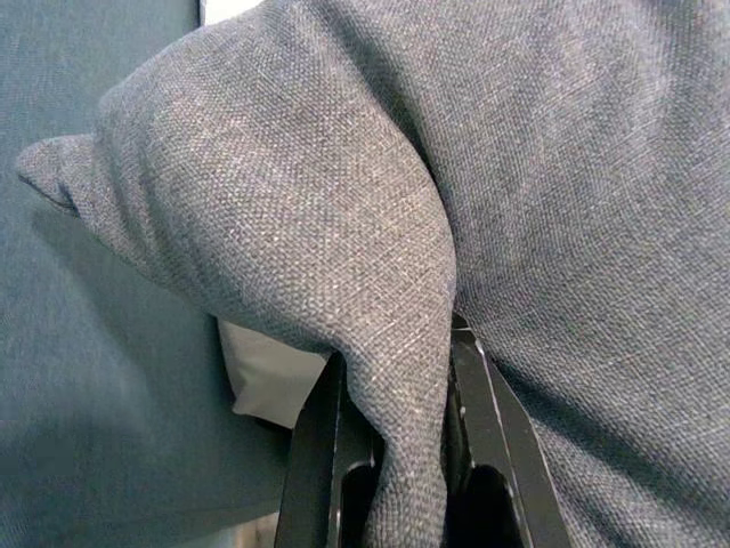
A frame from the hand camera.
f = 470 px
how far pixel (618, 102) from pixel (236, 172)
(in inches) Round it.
3in
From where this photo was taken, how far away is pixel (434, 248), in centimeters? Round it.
8cm
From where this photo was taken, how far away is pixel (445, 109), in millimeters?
92mm
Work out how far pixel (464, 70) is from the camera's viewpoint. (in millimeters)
93mm
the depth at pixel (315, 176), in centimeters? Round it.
8cm
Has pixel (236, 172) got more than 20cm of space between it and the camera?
No
